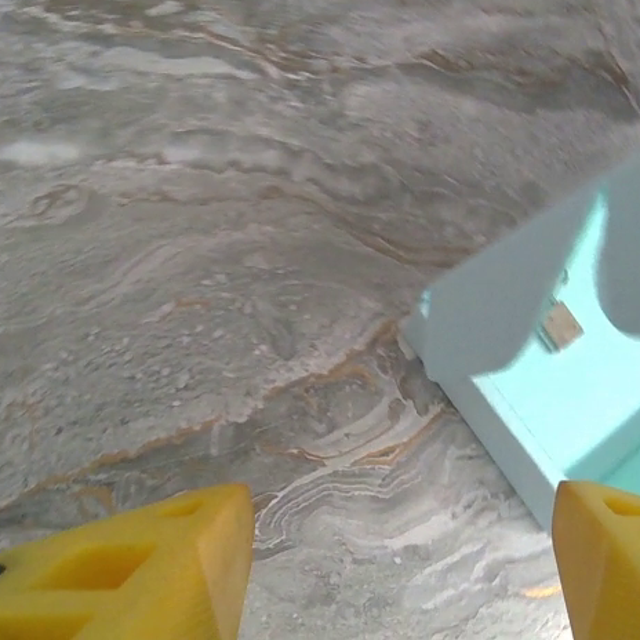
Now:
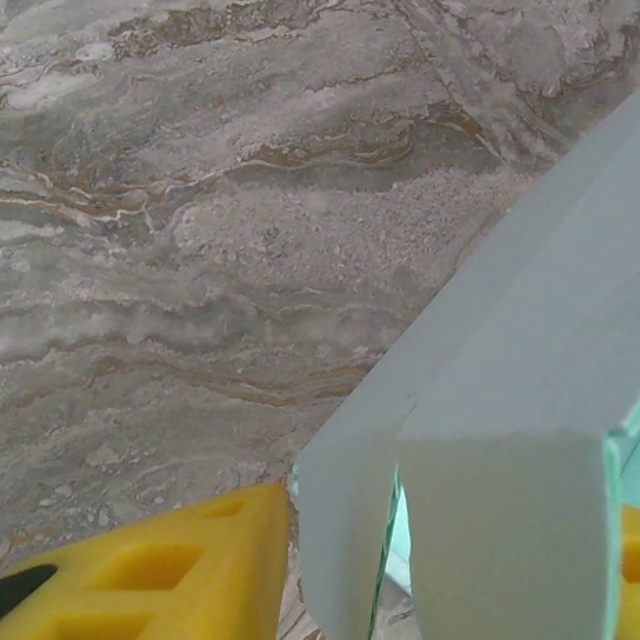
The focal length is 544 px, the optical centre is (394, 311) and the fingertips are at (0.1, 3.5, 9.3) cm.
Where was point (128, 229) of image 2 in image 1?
[308, 89]
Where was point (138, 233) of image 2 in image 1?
[315, 95]
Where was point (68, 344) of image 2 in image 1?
[244, 167]
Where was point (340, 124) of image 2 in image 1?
[503, 48]
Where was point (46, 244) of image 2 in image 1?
[241, 84]
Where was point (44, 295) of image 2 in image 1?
[232, 125]
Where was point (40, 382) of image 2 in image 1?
[218, 190]
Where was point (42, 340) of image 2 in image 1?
[225, 158]
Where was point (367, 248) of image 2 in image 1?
[504, 158]
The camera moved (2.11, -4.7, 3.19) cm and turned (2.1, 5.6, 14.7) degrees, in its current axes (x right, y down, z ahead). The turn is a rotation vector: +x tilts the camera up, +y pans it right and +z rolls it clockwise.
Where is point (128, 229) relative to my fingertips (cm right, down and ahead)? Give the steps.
Match in image 1: (308, 89)
Lens distortion: small
Corrected for the turn = (308, 89) rotated by (-2.1, -5.6, -14.7) degrees = (202, 143)
Disparity in y = 143 - 229 = -86 px
Pixels from centre = 143 - 311 = -168 px
Depth = (focal length × move down - pixels from centre × move ahead) / disparity = (544 × (-4.7) - (-168) × 3.19) / (-86) = (-2556.8 - (-535.92)) / (-86) = -2020.88 / (-86) = 23.5 cm
Right of the camera = (x - centre x) × depth / focal length = (128 - 394) × 23.5 / 544 = -11.5 cm
Down from the camera = (y - centre y) × depth / focal length = (229 - 311) × 23.5 / 544 = -3.5 cm
From the fingertips = (right, down, depth) - fingertips = (-11.5, -3.5, 23.5) - (0.1, 3.5, 9.3) = (-11.6, -7.0, 14.2) cm
Between the fingers? no
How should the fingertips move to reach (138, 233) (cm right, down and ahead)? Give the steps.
Match in image 1: (315, 95)
Lens distortion: small
Corrected for the turn = (315, 95) rotated by (-2.1, -5.6, -14.7) degrees = (211, 147)
Disparity in y = 147 - 233 = -86 px
Pixels from centre = 147 - 311 = -164 px
Depth = (focal length × move down - pixels from centre × move ahead) / disparity = (544 × (-4.7) - (-164) × 3.19) / (-86) = (-2556.8 - (-523.16)) / (-86) = -2033.64 / (-86) = 23.6 cm
Right of the camera = (x - centre x) × depth / focal length = (138 - 394) × 23.6 / 544 = -11.1 cm
Down from the camera = (y - centre y) × depth / focal length = (233 - 311) × 23.6 / 544 = -3.4 cm
From the fingertips = (right, down, depth) - fingertips = (-11.1, -3.4, 23.6) - (0.1, 3.5, 9.3) = (-11.2, -6.9, 14.3) cm
Between the fingers? no
